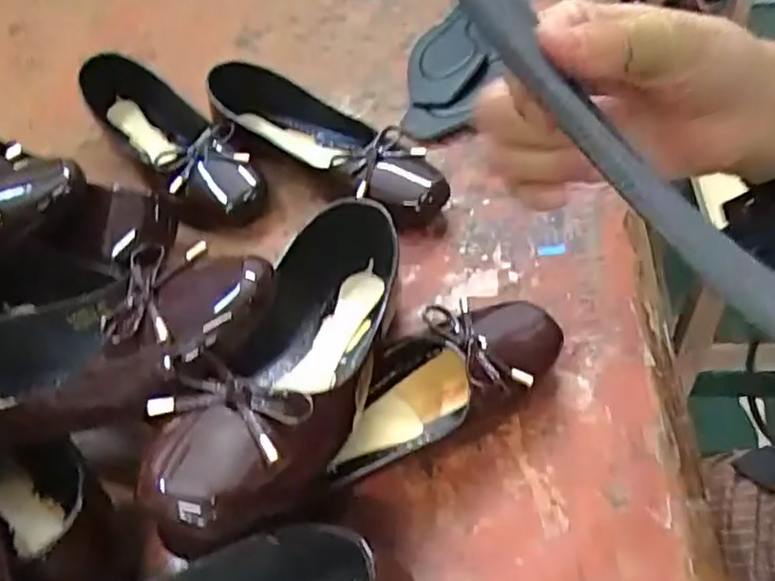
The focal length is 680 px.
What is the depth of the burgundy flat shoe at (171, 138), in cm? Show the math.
Opposite edges: (96, 54), (250, 217)
Actual size parallel to the image plane ~ 20.9 cm
Size in pixels = sqrt((250 - 96)**2 + (217 - 54)**2) = 224 px
Distance = focal length * actual size / size in pixels = 680 * 20.9 / 224 = 63.4 cm
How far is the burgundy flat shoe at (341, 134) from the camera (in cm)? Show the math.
Opposite edges: (209, 73), (448, 200)
Actual size parallel to the image plane ~ 23.4 cm
Size in pixels = sqrt((448 - 209)**2 + (200 - 73)**2) = 271 px
Distance = focal length * actual size / size in pixels = 680 * 23.4 / 271 = 58.7 cm
